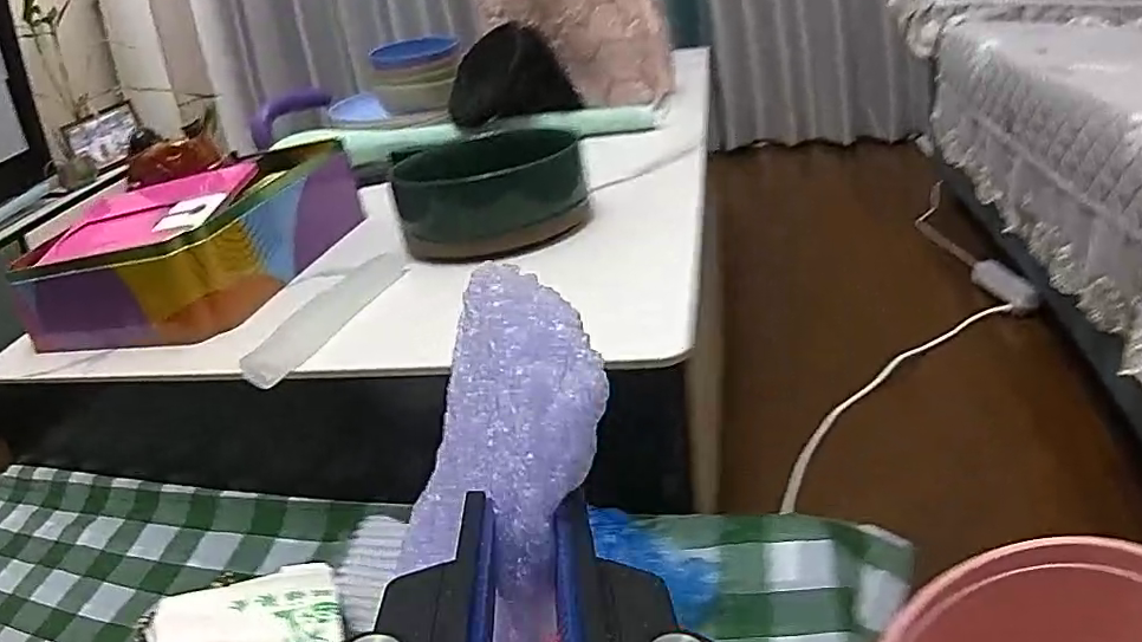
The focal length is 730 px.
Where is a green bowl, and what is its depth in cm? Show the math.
Position in the image: (486, 195)
Edge pixels: (398, 215), (584, 174)
Size in the image = √((584 − 398)² + (215 − 174)²) = 190 px
True size ≈ 13.2 cm
Depth = focal length × true size / size in the image = 730 × 13.2 / 190 = 50.7 cm
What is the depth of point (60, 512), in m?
0.489
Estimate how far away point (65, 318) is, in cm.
48.8
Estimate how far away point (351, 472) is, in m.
0.424
